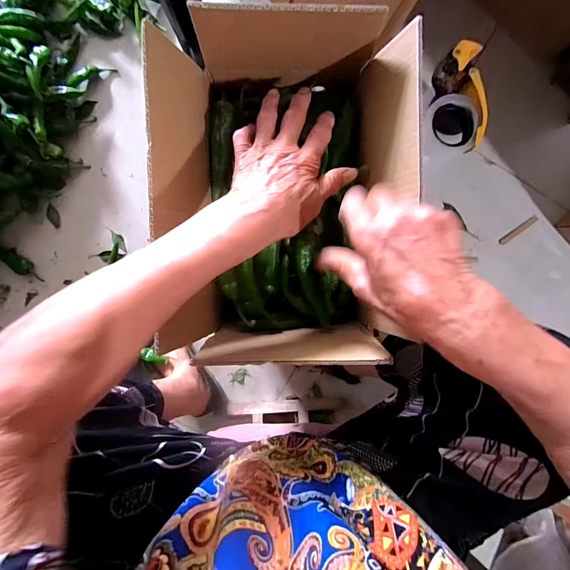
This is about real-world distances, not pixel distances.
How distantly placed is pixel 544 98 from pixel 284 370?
0.853 m

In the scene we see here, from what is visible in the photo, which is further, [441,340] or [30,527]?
[441,340]

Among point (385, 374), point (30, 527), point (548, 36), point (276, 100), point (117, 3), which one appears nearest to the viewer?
point (30, 527)

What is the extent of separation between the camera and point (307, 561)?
26.1 cm

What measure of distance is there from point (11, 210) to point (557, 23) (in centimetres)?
114.0

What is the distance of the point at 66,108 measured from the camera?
63.7 centimetres

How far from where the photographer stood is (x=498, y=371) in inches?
8.66

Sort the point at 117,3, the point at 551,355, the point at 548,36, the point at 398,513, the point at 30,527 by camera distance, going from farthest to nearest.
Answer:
the point at 548,36 > the point at 117,3 > the point at 398,513 > the point at 551,355 > the point at 30,527

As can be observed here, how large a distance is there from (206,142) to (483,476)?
0.438 meters

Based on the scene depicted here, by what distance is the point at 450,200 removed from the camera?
27.77 inches

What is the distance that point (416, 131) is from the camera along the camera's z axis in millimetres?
289

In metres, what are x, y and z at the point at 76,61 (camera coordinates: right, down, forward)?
(-0.402, -0.434, 0.637)

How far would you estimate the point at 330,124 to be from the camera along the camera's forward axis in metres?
0.339

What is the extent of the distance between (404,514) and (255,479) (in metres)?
0.135

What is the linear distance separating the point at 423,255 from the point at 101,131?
67.5 centimetres

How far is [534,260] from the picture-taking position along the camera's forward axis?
30.56 inches

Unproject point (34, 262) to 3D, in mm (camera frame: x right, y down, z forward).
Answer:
(-489, -47, 669)

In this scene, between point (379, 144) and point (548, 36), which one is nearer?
point (379, 144)

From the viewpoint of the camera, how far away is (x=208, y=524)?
1.026ft

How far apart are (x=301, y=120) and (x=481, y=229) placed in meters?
0.568

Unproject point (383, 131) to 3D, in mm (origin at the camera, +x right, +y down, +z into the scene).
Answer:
(101, -157, 333)

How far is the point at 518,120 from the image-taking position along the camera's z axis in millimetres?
813
